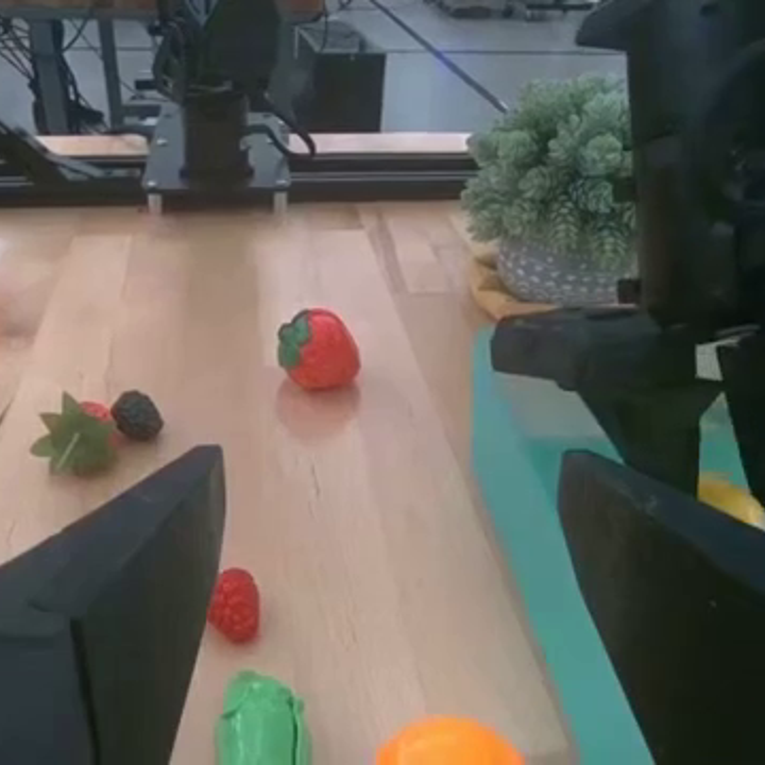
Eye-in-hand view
Is `depth(the strawberry seen at <317, 349>) - depth(the green pod)` negative or positive?
Positive
Would the strawberry seen at <317, 349> need a longer hook than the green pod to pull it in to the camera?
Yes
